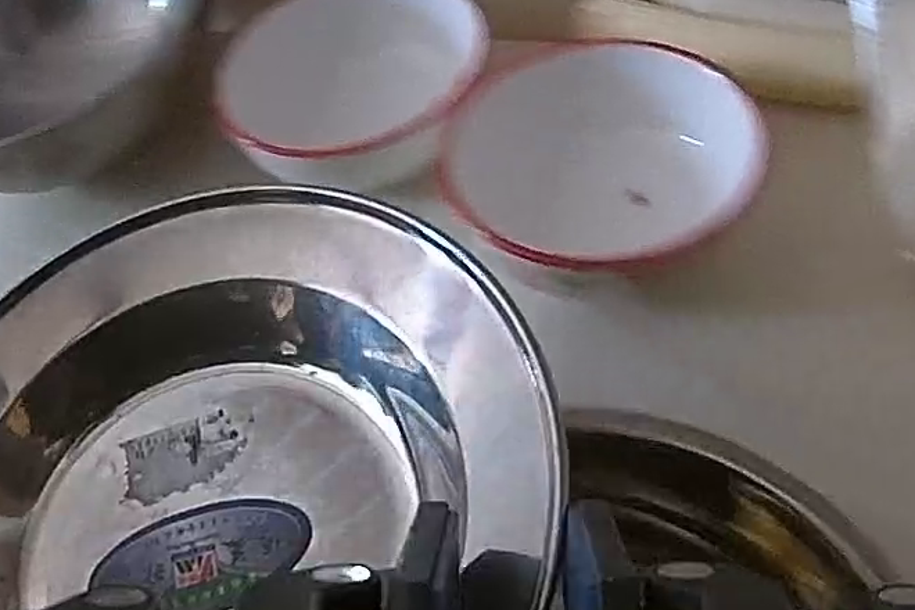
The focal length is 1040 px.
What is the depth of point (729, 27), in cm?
32.9
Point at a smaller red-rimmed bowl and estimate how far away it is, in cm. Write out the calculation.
Location: (581, 160)
Endpoints: (441, 156), (767, 156)
Size in the image = 767 - 441 = 326 px
True size: about 9.0 cm
Distance from the camera = focal length * true size / size in the image = 1040 * 9.0 / 326 = 28.7 cm
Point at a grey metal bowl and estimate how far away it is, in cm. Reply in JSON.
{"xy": [50, 65], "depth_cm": 36.3}
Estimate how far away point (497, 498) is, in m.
0.159
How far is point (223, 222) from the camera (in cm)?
20.1
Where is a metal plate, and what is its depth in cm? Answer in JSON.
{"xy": [234, 391], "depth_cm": 19.6}
